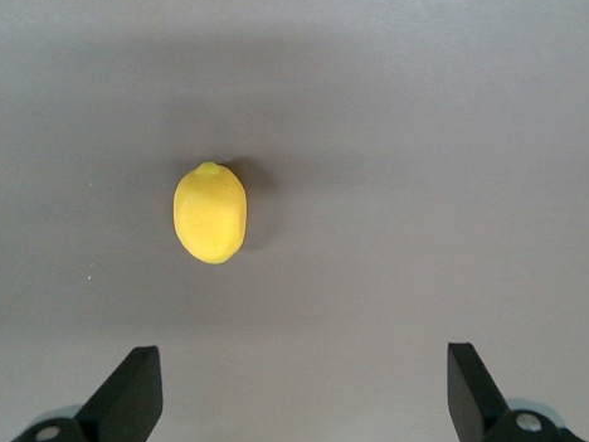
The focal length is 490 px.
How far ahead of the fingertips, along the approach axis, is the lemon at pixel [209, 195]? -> The lemon at pixel [209, 195] lies ahead of the gripper tips, along the gripper axis, by 24.0 cm.
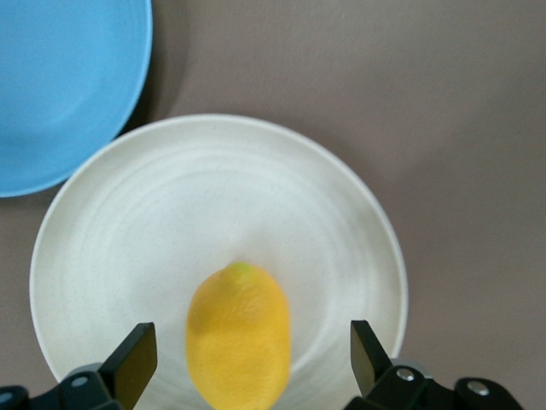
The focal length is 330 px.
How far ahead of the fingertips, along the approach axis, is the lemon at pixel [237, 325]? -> The lemon at pixel [237, 325] lies ahead of the gripper tips, along the gripper axis, by 1.6 cm.
